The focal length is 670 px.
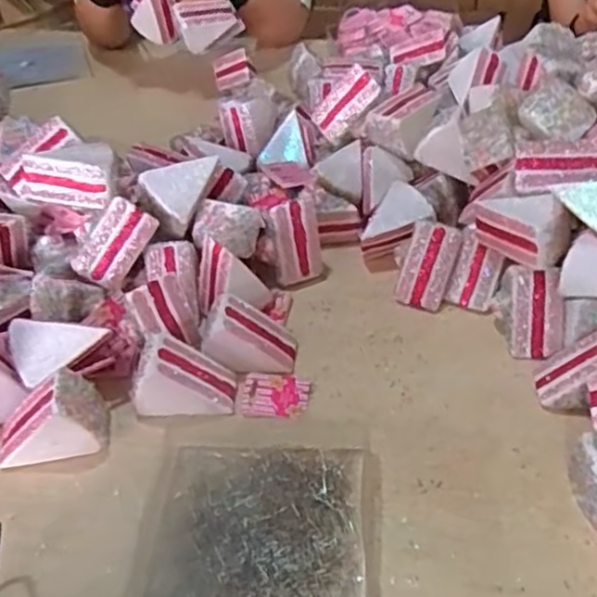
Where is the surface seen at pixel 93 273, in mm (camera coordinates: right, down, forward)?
(-217, -25, 719)

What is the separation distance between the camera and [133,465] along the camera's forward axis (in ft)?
1.976

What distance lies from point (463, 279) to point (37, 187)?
48.4 cm

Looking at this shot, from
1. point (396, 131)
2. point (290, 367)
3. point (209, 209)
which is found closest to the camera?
point (290, 367)

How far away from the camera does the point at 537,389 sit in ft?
2.066

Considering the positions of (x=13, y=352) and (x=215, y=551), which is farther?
(x=13, y=352)

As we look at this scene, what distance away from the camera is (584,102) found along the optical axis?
0.730 metres

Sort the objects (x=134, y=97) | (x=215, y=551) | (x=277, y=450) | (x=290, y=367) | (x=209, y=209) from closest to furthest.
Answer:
(x=215, y=551) → (x=277, y=450) → (x=290, y=367) → (x=209, y=209) → (x=134, y=97)

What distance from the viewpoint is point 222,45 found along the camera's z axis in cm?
123.0

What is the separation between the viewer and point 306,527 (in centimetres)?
52.9

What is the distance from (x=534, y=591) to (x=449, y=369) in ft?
0.767

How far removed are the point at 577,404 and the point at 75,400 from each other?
17.94 inches

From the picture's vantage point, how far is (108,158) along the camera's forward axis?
739mm

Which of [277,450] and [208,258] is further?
[208,258]

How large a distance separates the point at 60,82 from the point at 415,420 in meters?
1.011

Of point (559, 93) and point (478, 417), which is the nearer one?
point (478, 417)

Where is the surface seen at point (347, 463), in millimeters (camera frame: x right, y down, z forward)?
(43, 146, 584)

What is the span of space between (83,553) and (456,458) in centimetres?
32.3

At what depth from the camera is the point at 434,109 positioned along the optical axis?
848mm

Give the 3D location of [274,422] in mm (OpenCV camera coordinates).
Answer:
(-22, 117, 626)

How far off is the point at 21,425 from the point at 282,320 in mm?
278

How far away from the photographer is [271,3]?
4.104ft

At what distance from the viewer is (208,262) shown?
711 mm
